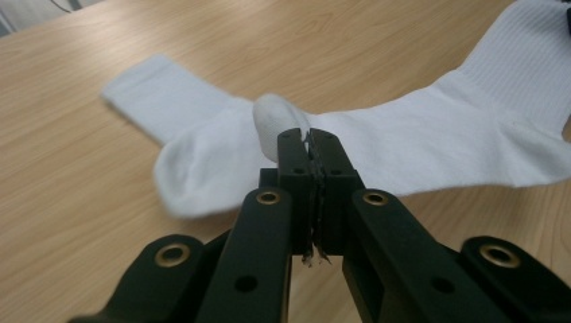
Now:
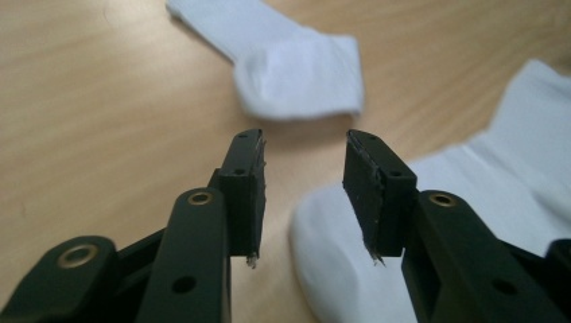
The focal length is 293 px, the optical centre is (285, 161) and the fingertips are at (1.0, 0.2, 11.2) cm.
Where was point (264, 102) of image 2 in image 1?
[186, 197]
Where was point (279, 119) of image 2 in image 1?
[198, 215]
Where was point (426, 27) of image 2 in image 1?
[357, 78]
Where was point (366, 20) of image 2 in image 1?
[300, 79]
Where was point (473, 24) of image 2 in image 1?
[403, 69]
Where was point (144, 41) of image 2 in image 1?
[77, 133]
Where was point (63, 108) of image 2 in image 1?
out of view
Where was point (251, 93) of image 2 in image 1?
[170, 190]
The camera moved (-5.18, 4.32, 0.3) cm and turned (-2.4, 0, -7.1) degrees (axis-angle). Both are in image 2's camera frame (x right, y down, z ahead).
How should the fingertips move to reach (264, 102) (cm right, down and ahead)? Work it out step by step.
Same point in image 1: (186, 197)
Lens distortion: small
Corrected for the turn = (186, 197) rotated by (2.4, 0, 7.1) degrees = (183, 172)
Shift in x = 183 - 264 = -81 px
Pixels from centre = 183 - 285 = -102 px
Depth = (focal length × move right - pixels from centre × move ahead) / shift = (293 × (-5.18) - (-102) × 0.3) / (-81) = (-1517.74 - (-30.6)) / (-81) = -1487.14 / (-81) = 18.4 cm
Right of the camera = (x - centre x) × depth / focal length = (264 - 285) × 18.4 / 293 = -1.3 cm
Down from the camera = (y - centre y) × depth / focal length = (102 - 161) × 18.4 / 293 = -3.7 cm
Offset = (right, down, depth) - fingertips = (-1.3, -3.7, 18.4) - (1.0, 0.2, 11.2) = (-2.3, -3.9, 7.2) cm
Between the fingers? no
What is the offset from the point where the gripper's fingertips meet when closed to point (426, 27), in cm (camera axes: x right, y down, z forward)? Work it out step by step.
Same point in image 1: (357, 78)
Lens distortion: small
Corrected for the turn = (357, 78) rotated by (2.4, 0, 7.1) degrees = (368, 74)
Shift in x = 368 - 426 = -58 px
Pixels from centre = 368 - 285 = 83 px
Depth = (focal length × move right - pixels from centre × move ahead) / shift = (293 × (-5.18) - 83 × 0.3) / (-58) = (-1517.74 - 24.9) / (-58) = -1542.64 / (-58) = 26.6 cm
Right of the camera ≈ 12.9 cm
Down from the camera ≈ -12.3 cm
Offset = (right, down, depth) - fingertips = (12.9, -12.3, 26.6) - (1.0, 0.2, 11.2) = (11.9, -12.5, 15.4) cm
Between the fingers? no
